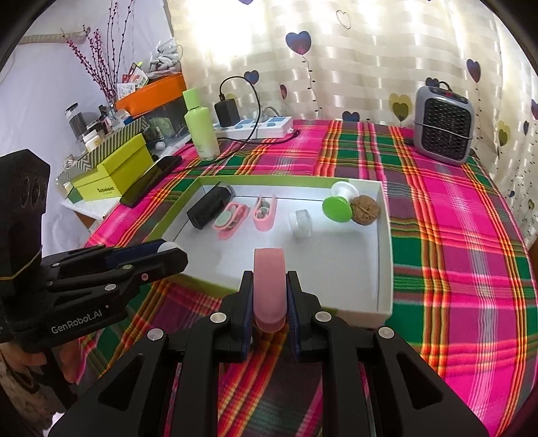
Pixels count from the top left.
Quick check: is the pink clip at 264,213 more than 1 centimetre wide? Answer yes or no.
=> yes
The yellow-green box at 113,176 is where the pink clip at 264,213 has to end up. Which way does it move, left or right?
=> left
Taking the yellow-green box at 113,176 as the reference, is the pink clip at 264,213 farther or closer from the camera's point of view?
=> closer
